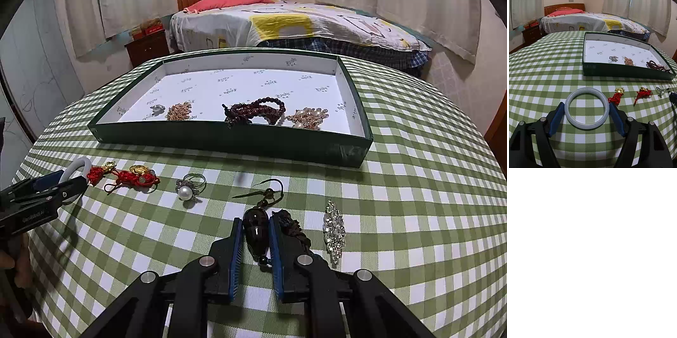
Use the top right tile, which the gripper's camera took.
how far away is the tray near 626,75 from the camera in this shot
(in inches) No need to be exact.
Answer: 7 inches
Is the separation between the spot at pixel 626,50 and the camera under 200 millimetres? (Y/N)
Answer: N
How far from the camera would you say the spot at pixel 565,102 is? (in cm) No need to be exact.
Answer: 12 centimetres
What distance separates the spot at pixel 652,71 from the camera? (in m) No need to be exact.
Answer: 0.16 metres
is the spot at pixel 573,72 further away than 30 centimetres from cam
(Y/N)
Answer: N
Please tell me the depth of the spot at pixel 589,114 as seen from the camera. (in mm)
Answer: 117 millimetres
